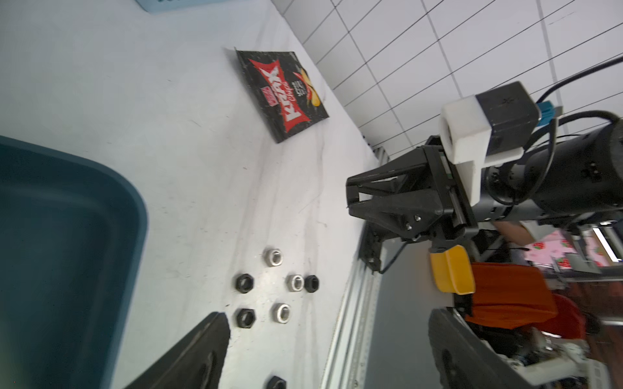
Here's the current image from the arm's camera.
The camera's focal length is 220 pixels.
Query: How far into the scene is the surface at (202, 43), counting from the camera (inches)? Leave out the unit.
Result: 13.5
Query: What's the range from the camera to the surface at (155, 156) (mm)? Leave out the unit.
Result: 256
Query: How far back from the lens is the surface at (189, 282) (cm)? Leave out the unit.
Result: 25.0
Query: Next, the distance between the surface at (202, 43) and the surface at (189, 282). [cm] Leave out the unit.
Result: 33.2
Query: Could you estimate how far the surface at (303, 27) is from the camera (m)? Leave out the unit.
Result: 0.580
